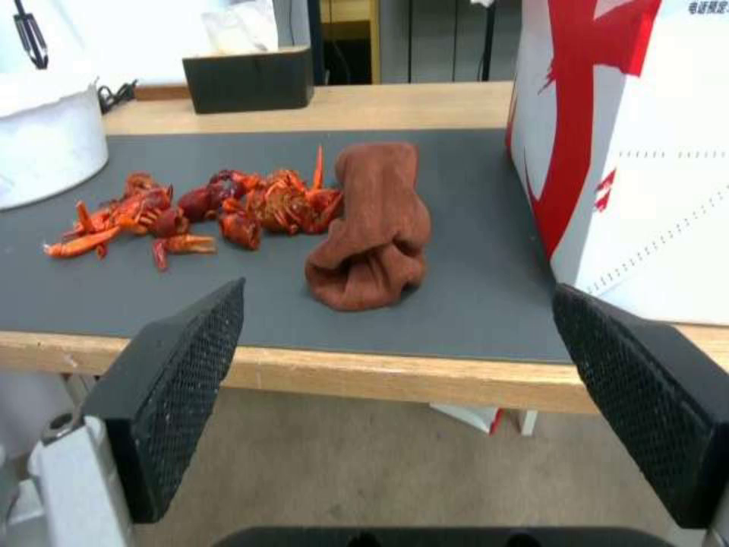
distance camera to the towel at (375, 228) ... 27.1 centimetres
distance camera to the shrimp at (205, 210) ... 39.8 centimetres
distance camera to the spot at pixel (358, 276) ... 28.6 centimetres
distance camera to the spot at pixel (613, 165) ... 23.2 centimetres
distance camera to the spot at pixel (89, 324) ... 29.3 centimetres
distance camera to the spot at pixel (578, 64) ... 26.0 centimetres
